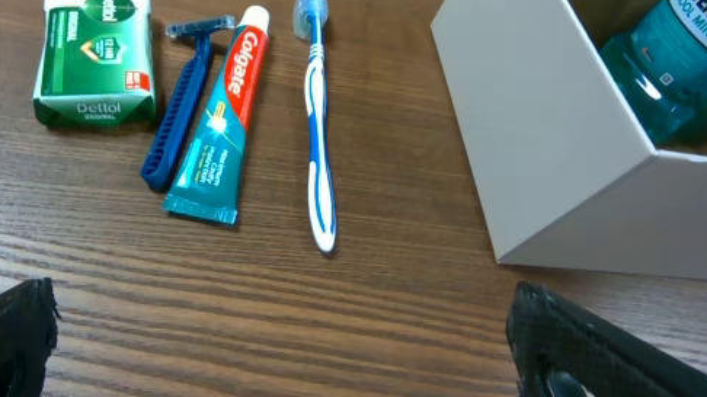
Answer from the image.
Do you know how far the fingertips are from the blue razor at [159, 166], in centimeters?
14.8 centimeters
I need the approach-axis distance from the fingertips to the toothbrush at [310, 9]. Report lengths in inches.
9.4 inches
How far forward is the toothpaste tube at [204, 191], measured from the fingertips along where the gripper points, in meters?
0.122 meters
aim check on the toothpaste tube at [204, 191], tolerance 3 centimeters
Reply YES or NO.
NO
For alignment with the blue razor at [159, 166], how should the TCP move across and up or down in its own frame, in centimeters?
6.0 centimeters left, 4.2 centimeters down
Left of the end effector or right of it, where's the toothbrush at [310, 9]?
right
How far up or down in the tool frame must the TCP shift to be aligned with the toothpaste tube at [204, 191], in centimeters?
5.1 centimeters down
